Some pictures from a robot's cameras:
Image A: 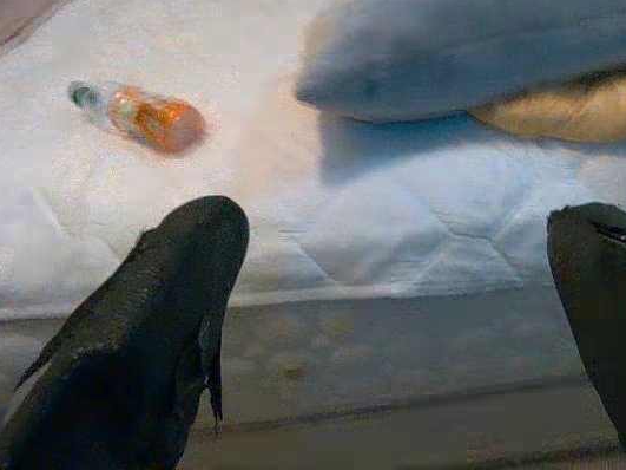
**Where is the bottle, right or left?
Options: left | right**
left

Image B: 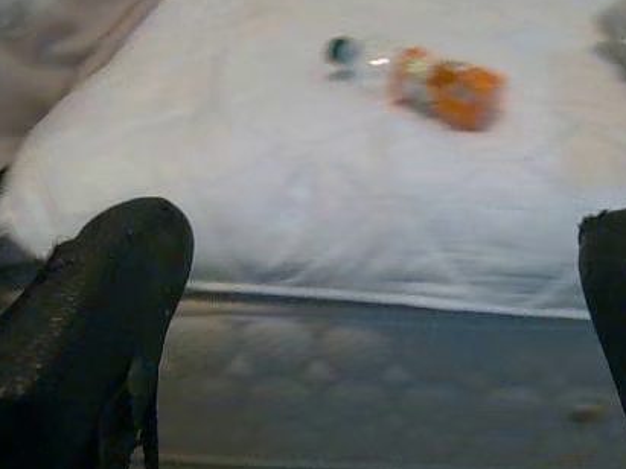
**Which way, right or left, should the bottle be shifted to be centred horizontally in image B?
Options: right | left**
left

